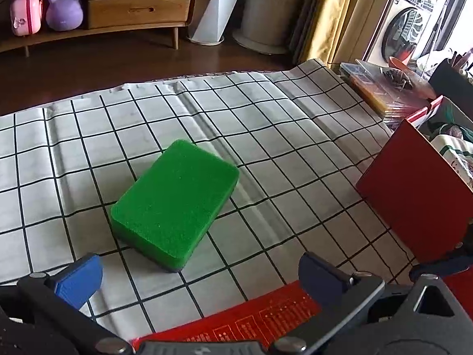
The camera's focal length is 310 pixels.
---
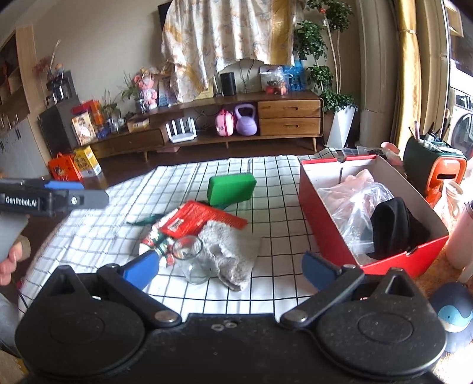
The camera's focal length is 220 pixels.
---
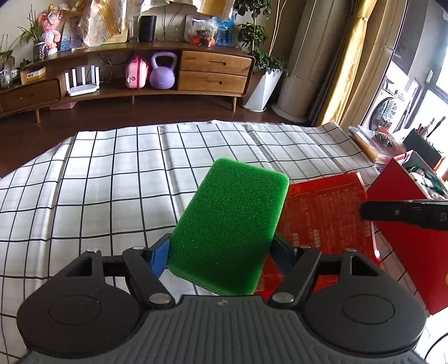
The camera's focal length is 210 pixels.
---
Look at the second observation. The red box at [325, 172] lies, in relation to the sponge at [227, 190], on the right side of it in the image.
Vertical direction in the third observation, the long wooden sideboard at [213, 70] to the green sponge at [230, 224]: down.
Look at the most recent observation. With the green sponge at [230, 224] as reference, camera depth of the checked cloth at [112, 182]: farther.
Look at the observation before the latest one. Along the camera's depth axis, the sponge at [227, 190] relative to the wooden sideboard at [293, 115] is closer.
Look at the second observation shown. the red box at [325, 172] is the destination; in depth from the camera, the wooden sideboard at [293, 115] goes closer
